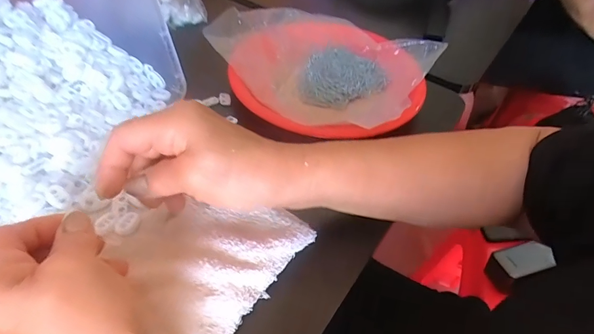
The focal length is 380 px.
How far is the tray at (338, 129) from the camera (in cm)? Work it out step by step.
Edges: (263, 120), (424, 80)
Physical span ≈ 20.3 cm
Span in the image = √((424 - 263)² + (120 - 80)²) = 166 px
Distance from the camera = focal length · physical span / span in the image = 380 · 20.3 / 166 = 46.5 cm
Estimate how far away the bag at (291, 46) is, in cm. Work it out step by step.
Edges: (203, 29), (421, 80)
Physical span ≈ 27.2 cm
Span in the image = √((421 - 203)² + (80 - 29)²) = 224 px
Distance from the camera = focal length · physical span / span in the image = 380 · 27.2 / 224 = 46.1 cm
